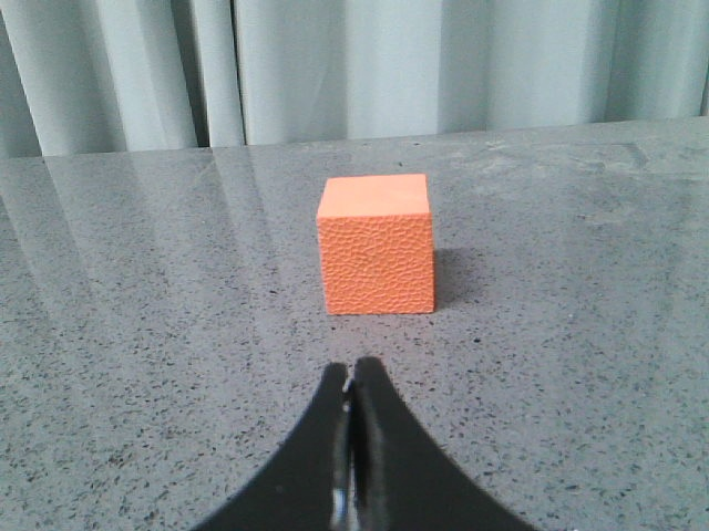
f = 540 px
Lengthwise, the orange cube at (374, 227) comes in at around 81 millimetres.
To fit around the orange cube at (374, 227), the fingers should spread 58 millimetres.
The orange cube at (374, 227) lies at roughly 276 millimetres from the camera.
